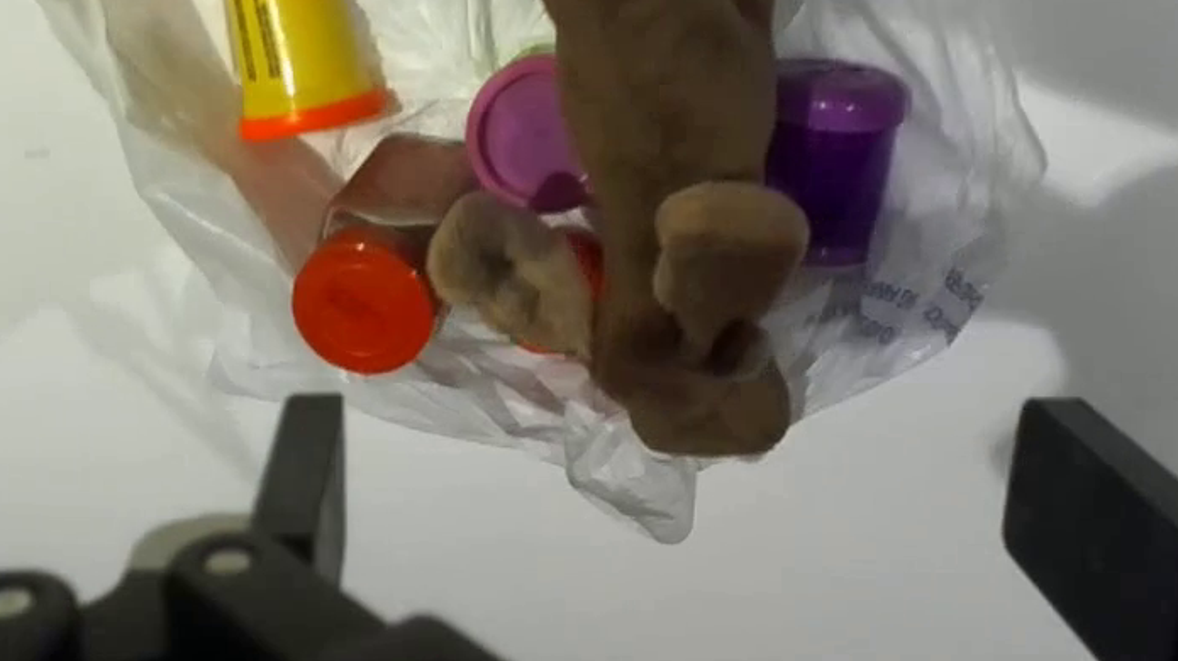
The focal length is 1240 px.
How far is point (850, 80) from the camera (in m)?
0.40
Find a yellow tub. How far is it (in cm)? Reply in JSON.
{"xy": [300, 43], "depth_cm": 41.4}
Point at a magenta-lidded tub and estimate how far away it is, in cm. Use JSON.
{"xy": [521, 133], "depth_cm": 39.8}
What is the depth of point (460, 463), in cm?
52.1
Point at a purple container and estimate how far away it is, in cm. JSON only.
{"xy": [836, 160], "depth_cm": 39.6}
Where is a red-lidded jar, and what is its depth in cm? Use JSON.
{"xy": [366, 302], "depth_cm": 37.1}
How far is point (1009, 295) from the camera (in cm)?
44.4
